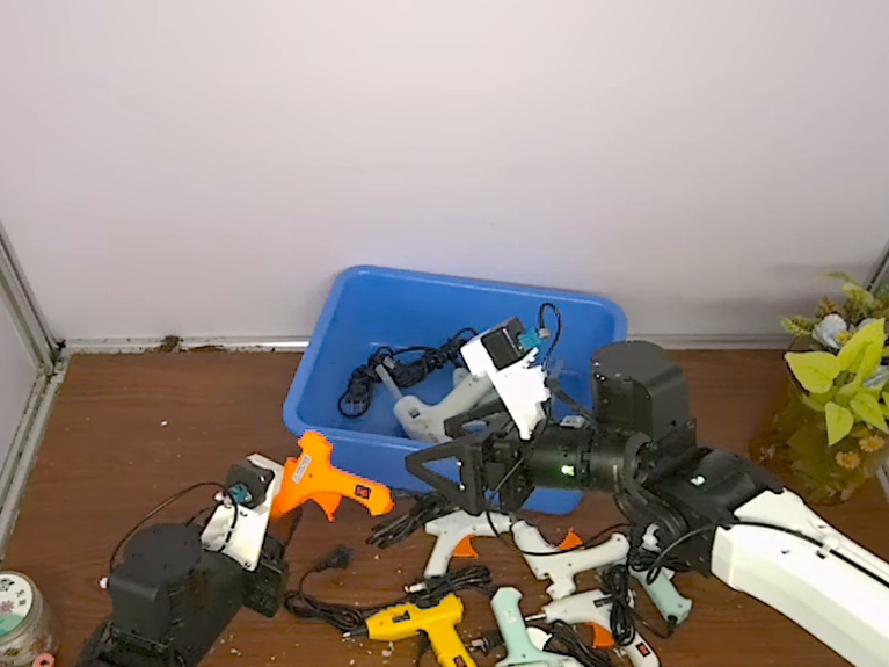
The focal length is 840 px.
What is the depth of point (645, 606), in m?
0.963
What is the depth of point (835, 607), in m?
0.507
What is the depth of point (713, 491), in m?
0.587
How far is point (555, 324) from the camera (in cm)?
67.8
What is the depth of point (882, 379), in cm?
91.8
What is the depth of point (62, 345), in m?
1.289
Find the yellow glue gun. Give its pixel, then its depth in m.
(439, 617), 0.942 m
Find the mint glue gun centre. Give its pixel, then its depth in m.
(519, 646), 0.913 m
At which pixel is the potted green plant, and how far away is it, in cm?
(887, 362), 95.5 cm
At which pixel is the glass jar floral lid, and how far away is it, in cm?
(4, 615), 88.1 cm
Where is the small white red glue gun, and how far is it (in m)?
(594, 610), 0.941 m
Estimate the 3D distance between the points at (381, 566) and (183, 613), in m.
0.415
